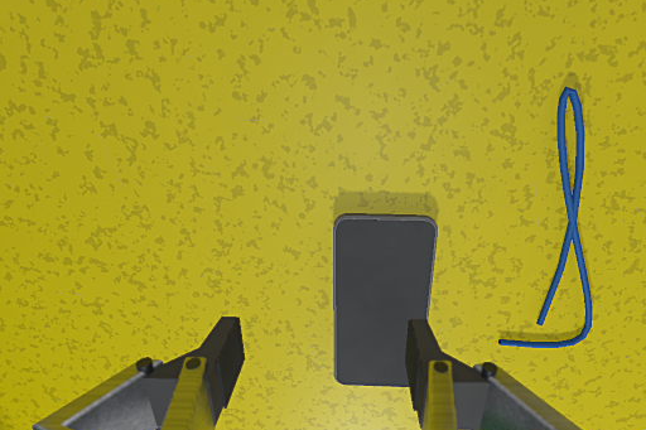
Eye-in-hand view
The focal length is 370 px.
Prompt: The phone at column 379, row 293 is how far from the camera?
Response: about 267mm

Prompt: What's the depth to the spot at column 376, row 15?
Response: about 208mm

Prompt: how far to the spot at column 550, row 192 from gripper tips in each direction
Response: right: 140mm, up: 22mm, forward: 118mm

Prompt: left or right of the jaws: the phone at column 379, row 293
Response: right

